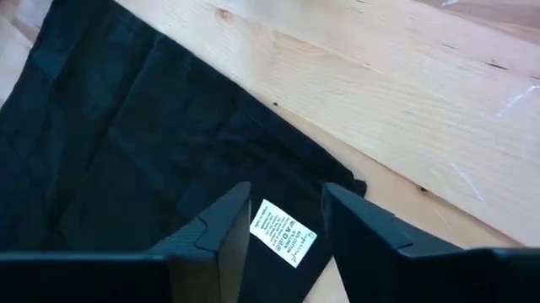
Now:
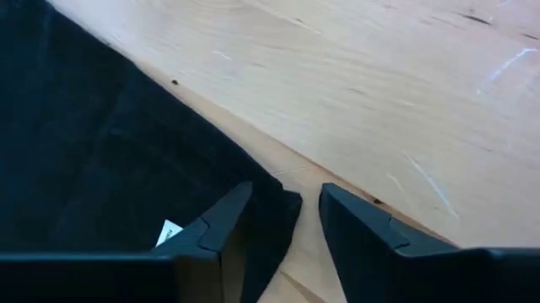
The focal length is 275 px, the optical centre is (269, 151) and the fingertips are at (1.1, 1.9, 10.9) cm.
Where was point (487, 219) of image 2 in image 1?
[507, 203]
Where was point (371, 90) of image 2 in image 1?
[422, 113]
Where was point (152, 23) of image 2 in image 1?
[261, 65]
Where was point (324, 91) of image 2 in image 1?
[387, 113]
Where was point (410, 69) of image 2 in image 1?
[450, 99]
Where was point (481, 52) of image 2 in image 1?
[501, 88]
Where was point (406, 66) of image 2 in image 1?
[447, 97]
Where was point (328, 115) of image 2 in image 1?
[390, 130]
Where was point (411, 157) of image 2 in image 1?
[449, 159]
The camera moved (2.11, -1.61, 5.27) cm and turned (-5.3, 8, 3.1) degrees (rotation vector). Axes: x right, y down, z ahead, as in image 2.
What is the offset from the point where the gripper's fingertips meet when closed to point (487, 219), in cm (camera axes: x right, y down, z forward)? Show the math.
In image 1: (507, 203)
Lens distortion: small
Without the rotation = (507, 203) rotated by (5.3, -8, -3.1) degrees = (446, 163)
Disparity in y = 163 - 219 = -56 px
Pixels from centre = 163 - 151 = 12 px
Depth = (focal length × move down - pixels from centre × move ahead) / disparity = (275 × (-1.61) - 12 × 5.27) / (-56) = (-442.75 - 63.24) / (-56) = -505.99 / (-56) = 9.0 cm
Right of the camera = (x - centre x) × depth / focal length = (487 - 269) × 9.0 / 275 = 7.1 cm
Down from the camera = (y - centre y) × depth / focal length = (219 - 151) × 9.0 / 275 = 2.2 cm
From the fingertips = (right, down, depth) - fingertips = (7.1, 2.2, 9.0) - (1.1, 1.9, 10.9) = (6.0, 0.3, -1.9) cm
Would closing now pinch that exact spot? no
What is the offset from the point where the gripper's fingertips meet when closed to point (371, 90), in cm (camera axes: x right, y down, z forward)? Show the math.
In image 1: (422, 113)
Lens distortion: small
Without the rotation = (422, 113) rotated by (5.3, -8, -3.1) degrees = (374, 83)
Disparity in y = 83 - 90 = -7 px, too small to triangulate
Estimated depth ≈ 10.1 cm
Right of the camera = (x - centre x) × depth / focal length = (371 - 269) × 10.1 / 275 = 3.7 cm
Down from the camera = (y - centre y) × depth / focal length = (90 - 151) × 10.1 / 275 = -2.2 cm
From the fingertips = (right, down, depth) - fingertips = (3.7, -2.2, 10.1) - (1.1, 1.9, 10.9) = (2.6, -4.1, -0.8) cm
Would closing now pinch that exact spot? no
